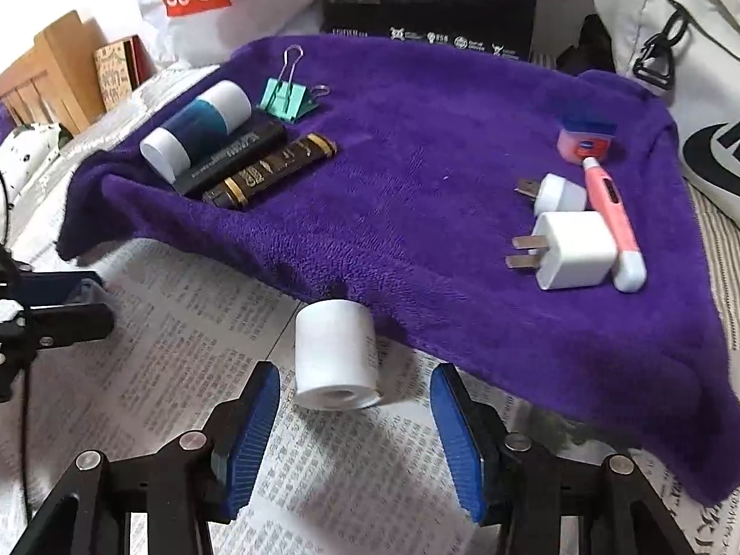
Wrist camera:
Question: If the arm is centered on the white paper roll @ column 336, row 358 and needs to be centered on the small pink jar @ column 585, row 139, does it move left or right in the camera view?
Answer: right

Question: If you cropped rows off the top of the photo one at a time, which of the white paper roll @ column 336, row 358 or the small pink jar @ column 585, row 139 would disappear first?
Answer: the small pink jar

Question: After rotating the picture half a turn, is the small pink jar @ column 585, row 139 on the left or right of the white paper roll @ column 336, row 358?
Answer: left

